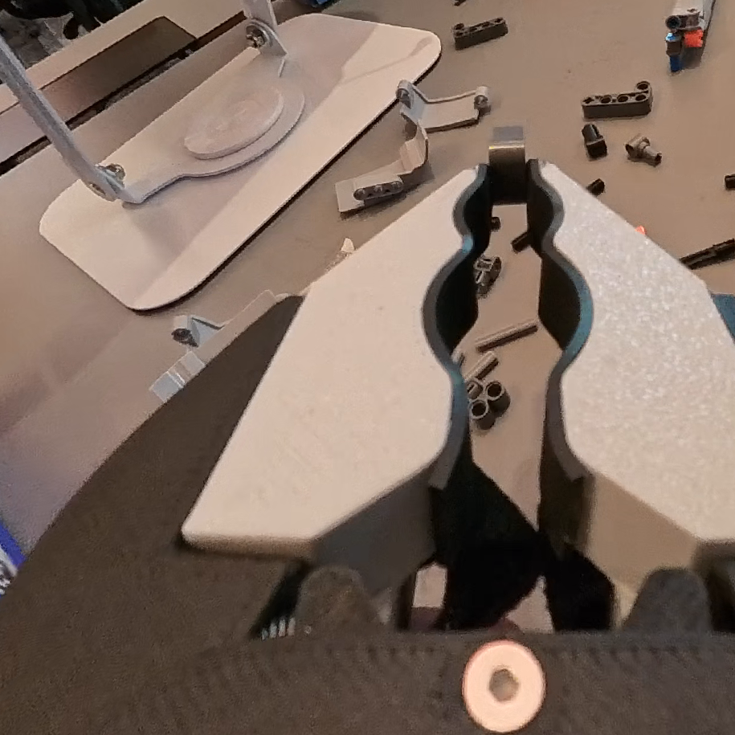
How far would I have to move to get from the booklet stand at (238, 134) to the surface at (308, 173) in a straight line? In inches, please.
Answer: 2.5 inches
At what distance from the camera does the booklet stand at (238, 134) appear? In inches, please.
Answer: 14.6 inches
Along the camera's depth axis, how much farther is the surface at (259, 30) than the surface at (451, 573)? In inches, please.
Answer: 7.9 inches
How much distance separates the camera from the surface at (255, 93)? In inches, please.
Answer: 15.5 inches
